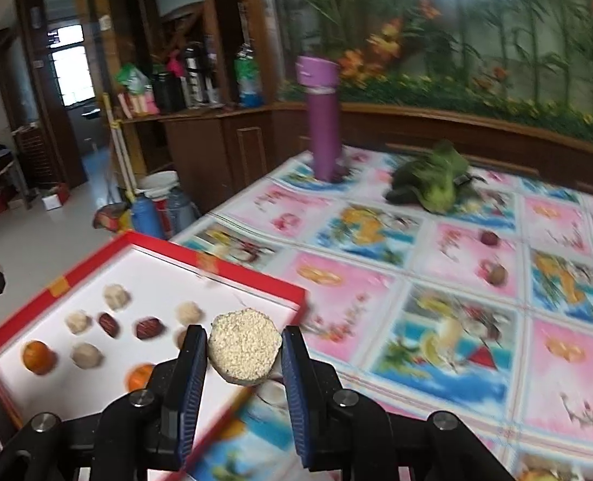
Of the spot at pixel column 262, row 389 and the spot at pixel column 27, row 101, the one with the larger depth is the spot at pixel column 27, row 101.
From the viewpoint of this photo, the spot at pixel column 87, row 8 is 57.8 inches away.
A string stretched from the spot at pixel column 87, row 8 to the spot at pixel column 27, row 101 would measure 95.9 inches.
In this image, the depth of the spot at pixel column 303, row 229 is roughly 17.7 inches.
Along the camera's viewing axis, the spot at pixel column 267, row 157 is 62.5 inches out.
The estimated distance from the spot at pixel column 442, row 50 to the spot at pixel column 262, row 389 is 52.9 inches.
